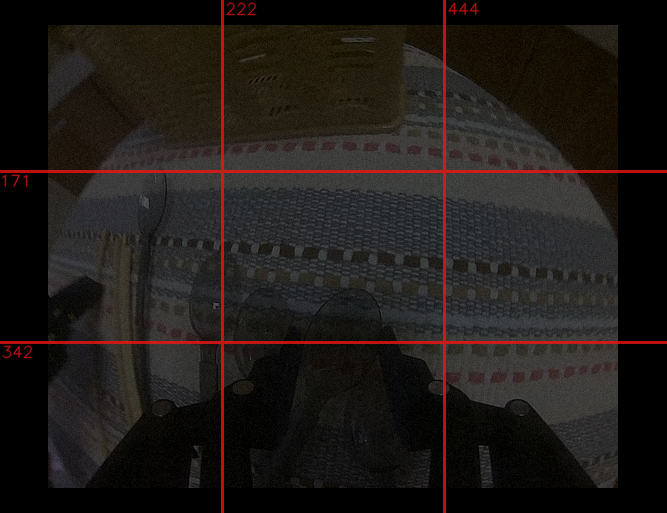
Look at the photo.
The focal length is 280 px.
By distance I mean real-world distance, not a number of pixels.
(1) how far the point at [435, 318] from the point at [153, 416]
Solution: The distance is about 12.5 cm.
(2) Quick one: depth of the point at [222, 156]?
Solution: 17.5 cm from the camera.
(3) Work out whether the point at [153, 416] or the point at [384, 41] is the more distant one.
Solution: My answer is the point at [384, 41].
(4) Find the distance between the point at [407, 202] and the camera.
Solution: I'd estimate 14.5 cm.
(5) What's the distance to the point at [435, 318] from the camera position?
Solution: Around 12.6 cm.
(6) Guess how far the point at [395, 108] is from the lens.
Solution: Its depth is about 14.5 cm.
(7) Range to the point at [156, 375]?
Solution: Close to 13.8 cm.
